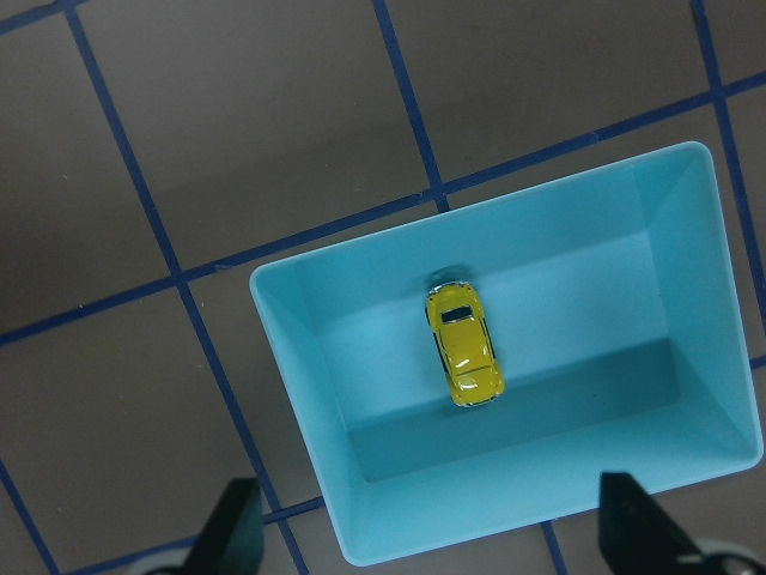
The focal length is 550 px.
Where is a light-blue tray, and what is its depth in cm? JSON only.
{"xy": [600, 268], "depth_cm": 47.5}
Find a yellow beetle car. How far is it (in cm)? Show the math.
Location: (453, 306)
Endpoints: (445, 283), (483, 403)
Size in the image = √((483 - 445)² + (403 - 283)²) = 126 px
Physical size ≈ 10.9 cm
Distance from the camera = focal length · physical size / size in the image = 550 · 10.9 / 126 = 47.6 cm
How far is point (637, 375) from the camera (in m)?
0.49
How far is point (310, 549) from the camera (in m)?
0.54
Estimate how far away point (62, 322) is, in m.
0.50
